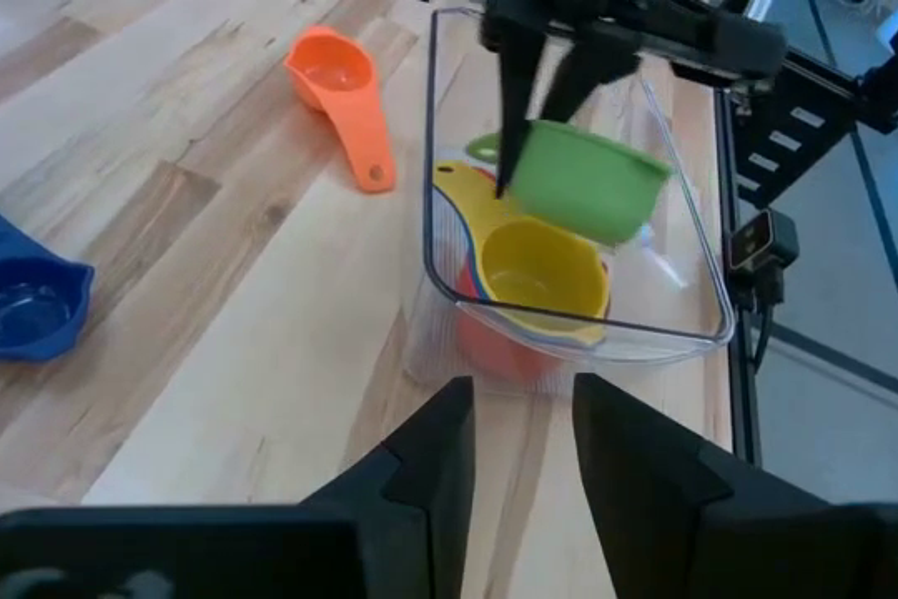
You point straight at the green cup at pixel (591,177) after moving 4 cm right and 3 cm up.
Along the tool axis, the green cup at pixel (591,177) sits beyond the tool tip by 15 cm.
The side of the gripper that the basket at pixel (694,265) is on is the right.
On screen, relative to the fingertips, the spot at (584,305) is higher.
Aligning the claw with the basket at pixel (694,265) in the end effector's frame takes 17 cm right and 6 cm down.
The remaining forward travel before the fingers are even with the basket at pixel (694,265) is 33 cm.
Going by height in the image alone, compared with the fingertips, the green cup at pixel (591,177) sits higher.
